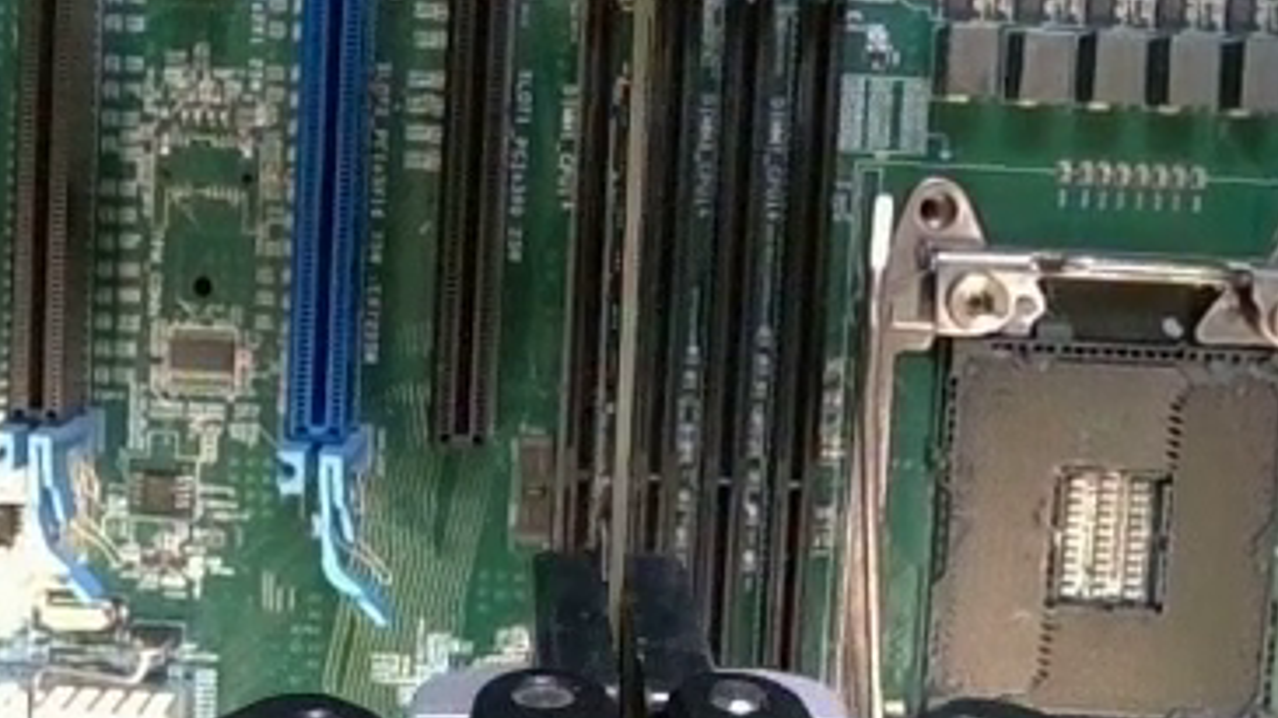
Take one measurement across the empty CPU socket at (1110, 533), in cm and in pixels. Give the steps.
True size: about 4.9 cm
Edge pixels: (942, 521), (1274, 546)
Size in the image = sqrt((1274 - 942)^2 + (546 - 521)^2) = 333 px
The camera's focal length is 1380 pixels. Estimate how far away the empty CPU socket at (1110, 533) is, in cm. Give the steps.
Depth = focal length * true size / size in the image = 1380 * 4.9 / 333 = 20.3 cm
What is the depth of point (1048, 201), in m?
0.199
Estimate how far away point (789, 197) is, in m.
0.199
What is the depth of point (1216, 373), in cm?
19.9
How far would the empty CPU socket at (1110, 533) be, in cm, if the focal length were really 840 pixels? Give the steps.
Depth = focal length * true size / size in the image = 840 * 4.9 / 333 = 12.4 cm
